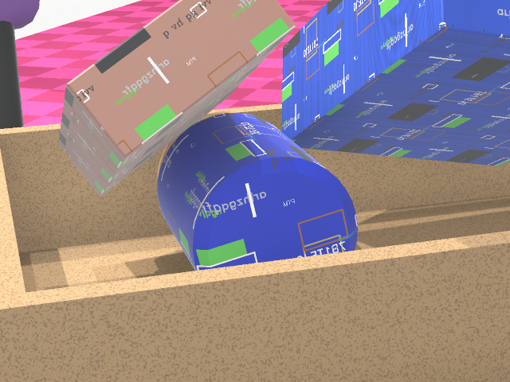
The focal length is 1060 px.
**Question:** How much distance separates the camera from the jar located at column 250, row 195? Say it as you would aloud.
**Answer:** Fifty centimetres.

**Question:** How far away from the viewer does the box located at column 163, row 83 sit? Say it as you would aloud.
**Answer:** Forty-two centimetres.

**Question:** Give me the depth of the spot at pixel column 442, row 150. Say it as you would aloud.
**Answer:** Sixty-two centimetres.

